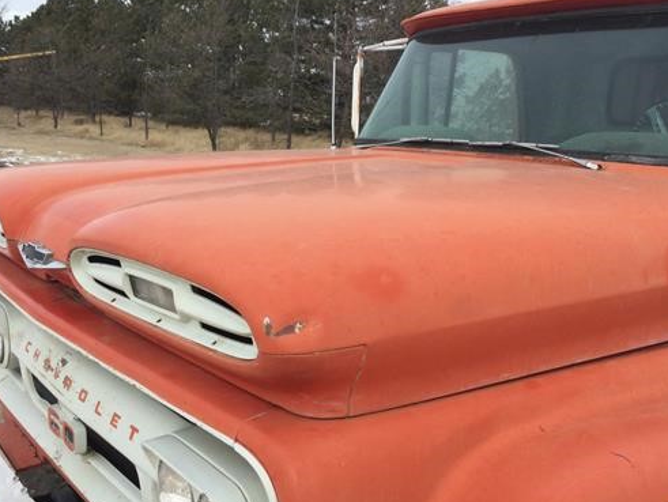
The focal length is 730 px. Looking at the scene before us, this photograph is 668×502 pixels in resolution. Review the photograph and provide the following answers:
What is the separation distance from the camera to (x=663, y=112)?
7.00 feet

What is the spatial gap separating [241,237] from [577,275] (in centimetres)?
65

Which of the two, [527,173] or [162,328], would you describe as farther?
[527,173]

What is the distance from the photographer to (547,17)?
8.15ft

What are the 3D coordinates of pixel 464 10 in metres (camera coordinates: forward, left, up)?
(2.78, -0.50, 0.92)

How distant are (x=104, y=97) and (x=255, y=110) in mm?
13599

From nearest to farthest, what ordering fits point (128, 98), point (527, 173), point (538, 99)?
point (527, 173) → point (538, 99) → point (128, 98)

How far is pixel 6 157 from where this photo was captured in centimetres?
2250

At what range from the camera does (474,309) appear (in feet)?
4.14

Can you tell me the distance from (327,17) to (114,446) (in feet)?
91.0

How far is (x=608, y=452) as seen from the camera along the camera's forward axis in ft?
4.31

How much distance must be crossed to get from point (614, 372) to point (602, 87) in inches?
43.9

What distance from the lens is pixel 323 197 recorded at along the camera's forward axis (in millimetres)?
1607

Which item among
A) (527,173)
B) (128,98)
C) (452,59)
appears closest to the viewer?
(527,173)

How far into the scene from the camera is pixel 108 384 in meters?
1.68

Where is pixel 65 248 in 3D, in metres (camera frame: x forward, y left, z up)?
(1.89, 0.69, 0.01)

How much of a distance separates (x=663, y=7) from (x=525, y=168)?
647mm

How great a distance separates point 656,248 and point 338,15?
23753 mm

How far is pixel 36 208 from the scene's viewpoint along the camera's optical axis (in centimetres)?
222

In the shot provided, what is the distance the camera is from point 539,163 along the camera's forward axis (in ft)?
7.31

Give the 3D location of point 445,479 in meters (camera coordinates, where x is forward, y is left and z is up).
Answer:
(1.25, -0.19, -0.40)

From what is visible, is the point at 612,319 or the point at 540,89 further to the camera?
the point at 540,89

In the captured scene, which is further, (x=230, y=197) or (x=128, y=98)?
(x=128, y=98)
